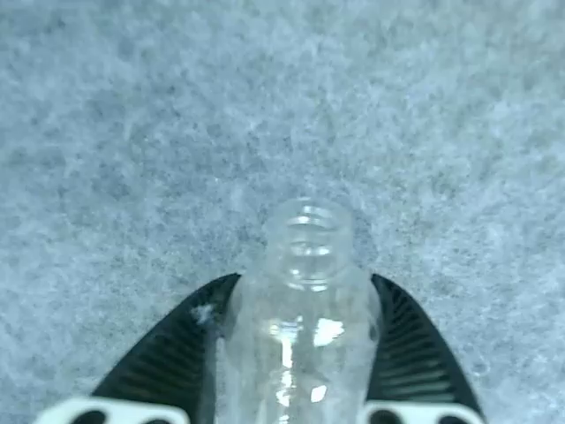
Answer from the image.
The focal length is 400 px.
(1) Estimate the camera's range to pixel (527, 224).
1: 0.258 meters
2: 1.200 meters
3: 0.556 meters
4: 0.120 meters
Solution: 4
(2) Determine whether pixel (502, 325) is positioned at a distance of less than 0.2 meters from the camera.
1: No
2: Yes
Solution: 2
(3) does pixel (100, 356) sit closer to the lens than pixel (103, 140) does
1: Yes
2: No
Solution: 2
(4) What depth does the camera see pixel (131, 166) at?
1: 0.116 meters
2: 0.166 meters
Solution: 1
